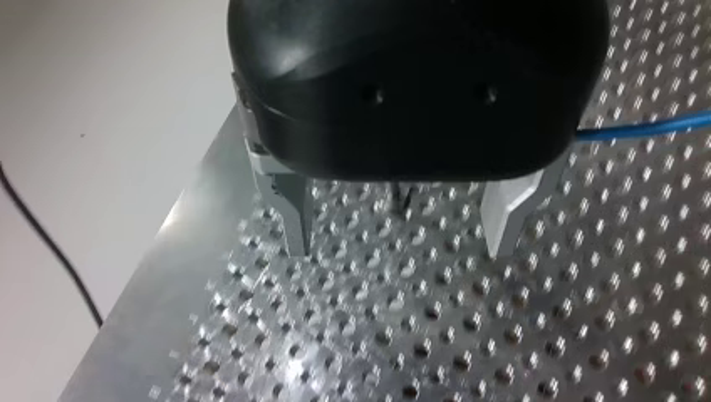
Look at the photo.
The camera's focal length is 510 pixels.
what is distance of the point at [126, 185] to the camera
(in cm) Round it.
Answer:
Estimated at 128 centimeters.
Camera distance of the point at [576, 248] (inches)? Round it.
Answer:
11 inches.
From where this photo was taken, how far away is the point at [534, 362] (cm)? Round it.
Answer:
About 25 centimeters.
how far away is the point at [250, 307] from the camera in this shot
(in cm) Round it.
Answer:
It's roughly 28 centimeters from the lens.
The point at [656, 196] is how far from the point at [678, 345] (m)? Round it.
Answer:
Roughly 0.08 meters.
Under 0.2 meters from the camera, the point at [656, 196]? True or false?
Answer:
false
